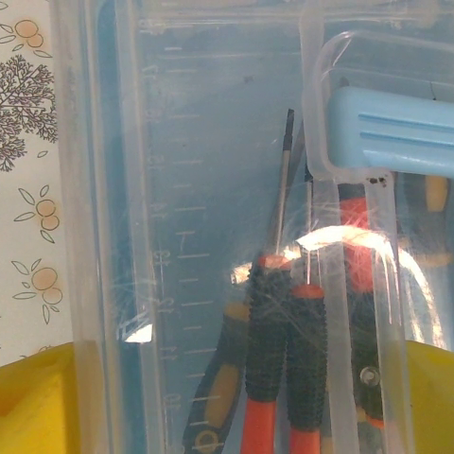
**Question:** What planar move lines the claw up with the pale-blue handle near (444, 150), no forward motion, in inches? Reply in plain English.
**Answer:** Needs 2.1 inches to the right and 1.9 inches up to point at the pale-blue handle near (444, 150).

**Question:** Measured only along the gripper's pointing direction, how far away from the fingertips is the pale-blue handle near (444, 150), in inches? Reply in plain English.
**Answer:** The pale-blue handle near (444, 150): 1.1 inches.

